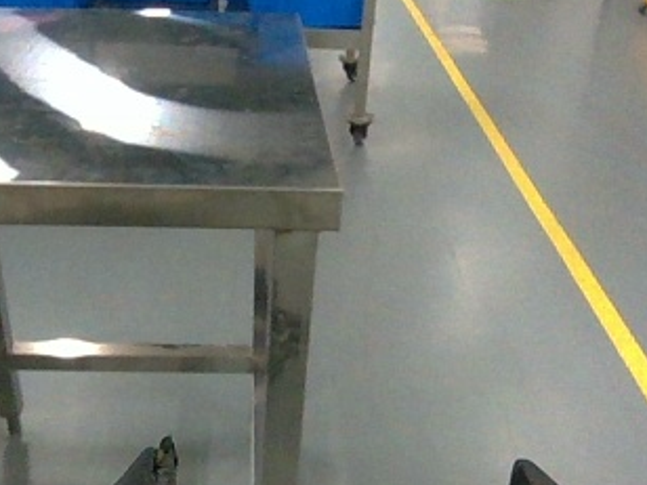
Input: Check: the point at 183,34 nearer than 730mm to camera?
Output: No.
Input: what is distance between the point at 66,143 and the point at 133,110
Use millimetres. Just the number.
Output: 109
Input: depth from camera for the point at 156,70
Use millimetres. Just the number.
Output: 971
Input: Is the point at 175,47 more distant from the camera than 430mm?
Output: Yes.
Input: please estimate depth for the point at 230,120
Use millimetres. Just the number.
Output: 834
Input: Give me the depth of the point at 133,110. Use millimetres. Just the number.
Output: 850
Input: How far off is the point at 85,179 from whoever took this picture (millimetres)? Just the number.
Output: 695
